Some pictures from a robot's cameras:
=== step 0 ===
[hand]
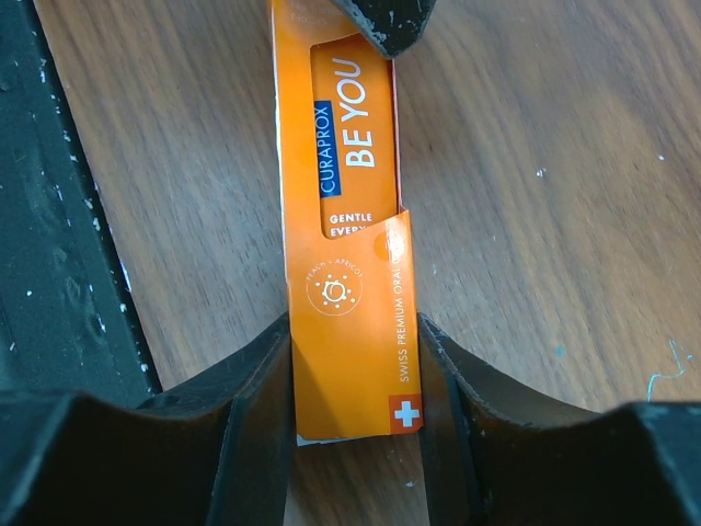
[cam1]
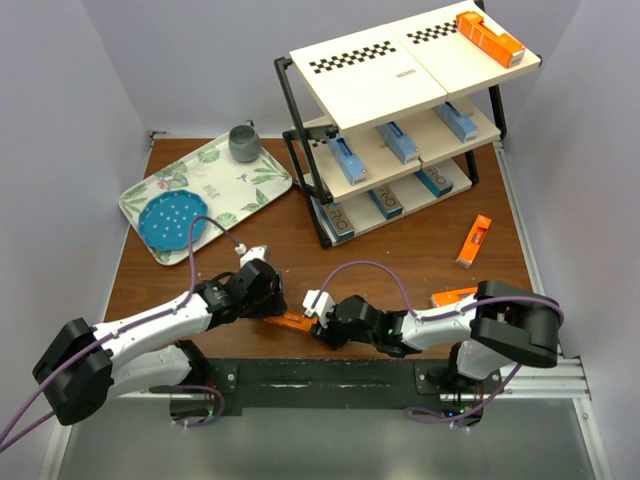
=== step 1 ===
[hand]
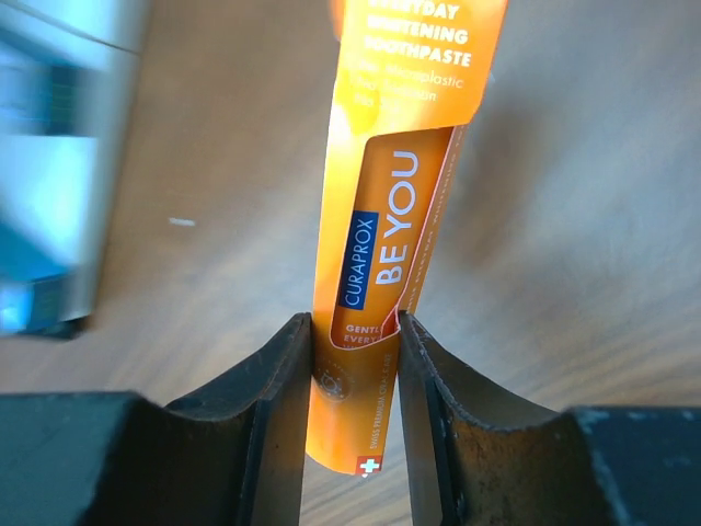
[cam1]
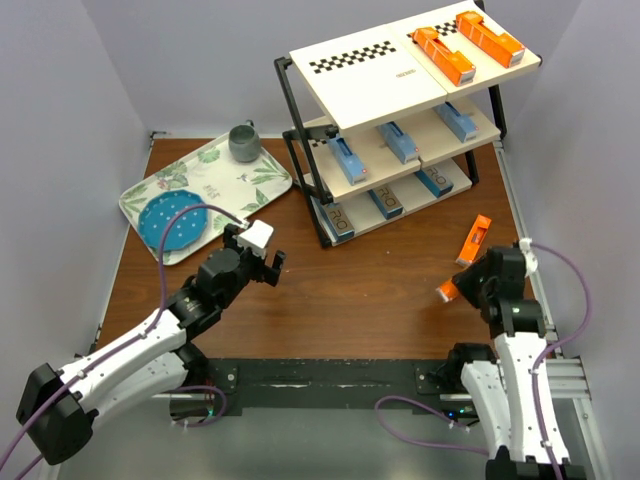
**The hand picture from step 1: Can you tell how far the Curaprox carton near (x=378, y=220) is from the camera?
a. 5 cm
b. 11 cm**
b.

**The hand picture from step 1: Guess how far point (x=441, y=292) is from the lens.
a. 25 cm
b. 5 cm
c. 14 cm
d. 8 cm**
a.

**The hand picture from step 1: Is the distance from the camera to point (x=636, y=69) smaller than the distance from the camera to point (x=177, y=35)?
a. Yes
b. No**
a.

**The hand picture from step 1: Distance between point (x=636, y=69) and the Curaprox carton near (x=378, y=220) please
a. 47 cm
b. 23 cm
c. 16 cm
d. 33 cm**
c.

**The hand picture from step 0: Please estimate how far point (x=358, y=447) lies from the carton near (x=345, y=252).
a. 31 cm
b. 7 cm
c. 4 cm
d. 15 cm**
b.

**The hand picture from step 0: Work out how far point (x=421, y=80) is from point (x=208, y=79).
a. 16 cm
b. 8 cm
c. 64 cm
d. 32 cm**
b.

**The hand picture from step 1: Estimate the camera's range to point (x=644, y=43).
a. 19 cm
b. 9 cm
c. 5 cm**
a.

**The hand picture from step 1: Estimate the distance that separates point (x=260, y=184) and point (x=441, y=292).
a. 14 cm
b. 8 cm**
a.

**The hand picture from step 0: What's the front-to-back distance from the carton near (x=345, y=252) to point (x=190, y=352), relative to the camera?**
3 cm

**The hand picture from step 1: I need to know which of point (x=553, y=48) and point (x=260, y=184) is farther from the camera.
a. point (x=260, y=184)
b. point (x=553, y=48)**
a.

